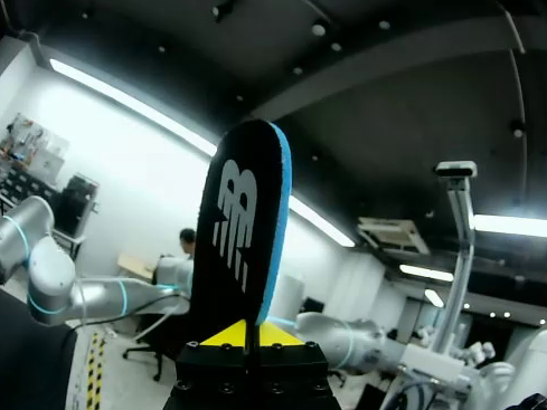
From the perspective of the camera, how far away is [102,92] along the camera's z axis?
7.188 feet

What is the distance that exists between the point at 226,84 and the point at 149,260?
8.434 feet

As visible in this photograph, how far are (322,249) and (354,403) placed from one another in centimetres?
285.0

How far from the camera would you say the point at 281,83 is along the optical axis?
233.2cm

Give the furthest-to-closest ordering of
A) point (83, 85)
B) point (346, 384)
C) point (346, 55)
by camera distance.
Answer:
point (346, 384) → point (83, 85) → point (346, 55)

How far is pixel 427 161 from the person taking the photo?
247.5 cm

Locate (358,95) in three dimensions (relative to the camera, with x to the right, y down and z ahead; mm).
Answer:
(932, -1210, 2269)

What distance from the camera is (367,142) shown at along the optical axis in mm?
2819

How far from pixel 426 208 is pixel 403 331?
12.231ft

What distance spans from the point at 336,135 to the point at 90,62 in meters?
3.50

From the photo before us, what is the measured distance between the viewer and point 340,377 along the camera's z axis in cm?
297.2

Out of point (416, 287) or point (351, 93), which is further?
point (416, 287)

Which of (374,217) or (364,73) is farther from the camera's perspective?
(374,217)

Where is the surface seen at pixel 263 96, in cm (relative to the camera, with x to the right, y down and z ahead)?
(-10.0, -129.7, 260.5)

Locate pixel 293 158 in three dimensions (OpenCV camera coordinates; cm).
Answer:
(31.2, -72.4, 358.0)

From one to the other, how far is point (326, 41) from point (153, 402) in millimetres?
3374

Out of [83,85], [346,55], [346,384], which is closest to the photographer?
[346,55]

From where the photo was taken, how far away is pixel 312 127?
121.85 inches

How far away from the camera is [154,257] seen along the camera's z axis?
272.3 centimetres

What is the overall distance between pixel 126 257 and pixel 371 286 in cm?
452.3

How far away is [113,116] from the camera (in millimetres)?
2478

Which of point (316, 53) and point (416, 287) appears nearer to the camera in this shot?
point (316, 53)

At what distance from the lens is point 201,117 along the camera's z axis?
2869mm
